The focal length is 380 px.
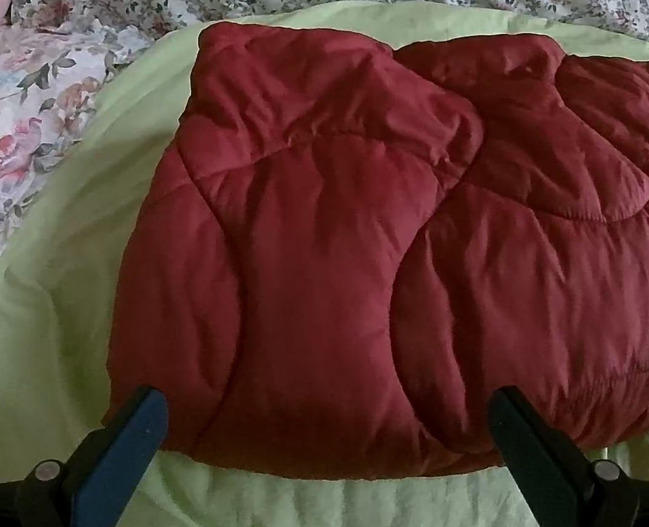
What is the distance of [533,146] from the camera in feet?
0.584

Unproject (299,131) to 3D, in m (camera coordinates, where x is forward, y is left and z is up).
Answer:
(0.210, 0.014, 0.076)

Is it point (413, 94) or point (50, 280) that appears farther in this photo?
point (50, 280)

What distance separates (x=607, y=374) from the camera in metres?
0.124

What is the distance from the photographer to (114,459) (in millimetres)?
72

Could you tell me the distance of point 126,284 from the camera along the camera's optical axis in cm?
17.5

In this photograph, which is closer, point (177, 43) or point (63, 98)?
point (63, 98)

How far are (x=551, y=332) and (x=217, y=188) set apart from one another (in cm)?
17.0

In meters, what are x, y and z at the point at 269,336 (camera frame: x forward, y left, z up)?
(0.151, 0.022, -0.029)

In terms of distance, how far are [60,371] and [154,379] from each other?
5.66 inches

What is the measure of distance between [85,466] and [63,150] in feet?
1.594

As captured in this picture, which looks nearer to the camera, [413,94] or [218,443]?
[218,443]

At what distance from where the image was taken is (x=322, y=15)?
17.24 inches

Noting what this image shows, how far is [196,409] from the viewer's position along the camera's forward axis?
15.1 cm

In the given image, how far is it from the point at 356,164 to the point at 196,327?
0.357 ft

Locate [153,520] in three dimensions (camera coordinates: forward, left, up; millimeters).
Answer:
(175, 104, -154)

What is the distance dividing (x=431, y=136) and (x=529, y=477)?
0.568ft

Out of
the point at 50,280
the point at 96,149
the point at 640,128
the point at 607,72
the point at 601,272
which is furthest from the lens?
the point at 96,149

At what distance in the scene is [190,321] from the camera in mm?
159

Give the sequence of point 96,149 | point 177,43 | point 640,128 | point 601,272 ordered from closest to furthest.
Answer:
point 601,272, point 640,128, point 96,149, point 177,43

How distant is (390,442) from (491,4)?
601 millimetres

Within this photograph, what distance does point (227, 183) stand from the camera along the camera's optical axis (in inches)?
7.53

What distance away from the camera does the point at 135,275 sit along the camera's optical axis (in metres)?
0.174
